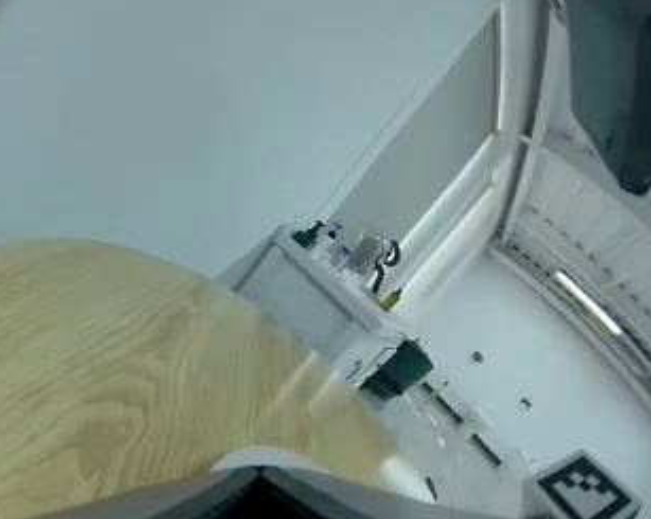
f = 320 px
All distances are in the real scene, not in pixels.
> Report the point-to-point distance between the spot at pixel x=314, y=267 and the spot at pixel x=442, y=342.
~429.5 cm.
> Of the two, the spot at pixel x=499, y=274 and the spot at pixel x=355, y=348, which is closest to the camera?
The spot at pixel x=355, y=348.
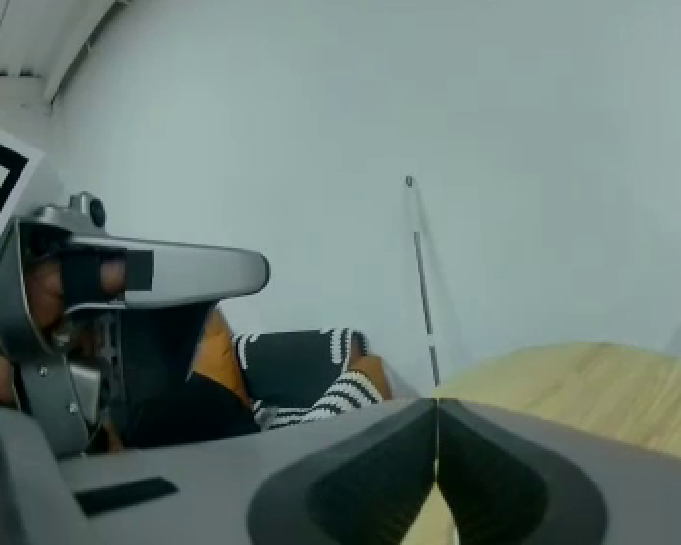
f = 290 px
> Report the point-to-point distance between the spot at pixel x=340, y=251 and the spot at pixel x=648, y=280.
~102.5 cm.
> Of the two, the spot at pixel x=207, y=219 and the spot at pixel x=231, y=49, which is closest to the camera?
The spot at pixel x=231, y=49.
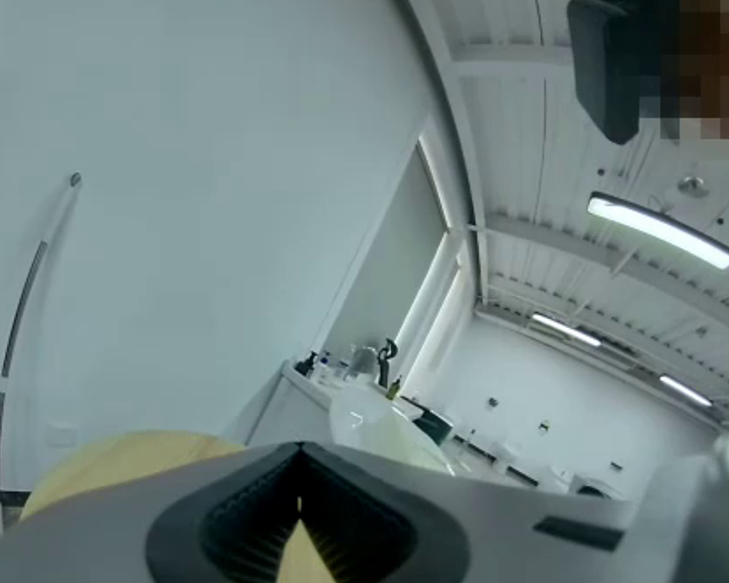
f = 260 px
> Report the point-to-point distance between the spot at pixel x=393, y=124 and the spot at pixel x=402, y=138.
~11.9 cm.
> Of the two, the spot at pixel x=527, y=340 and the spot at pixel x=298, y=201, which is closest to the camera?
The spot at pixel x=298, y=201.
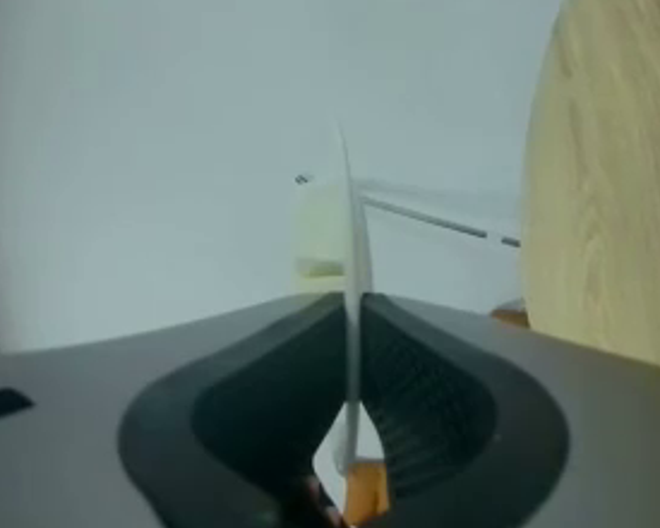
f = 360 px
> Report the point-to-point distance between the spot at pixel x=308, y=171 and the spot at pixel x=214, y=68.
~34.8 cm.
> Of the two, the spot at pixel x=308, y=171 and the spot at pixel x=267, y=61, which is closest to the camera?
The spot at pixel x=267, y=61.
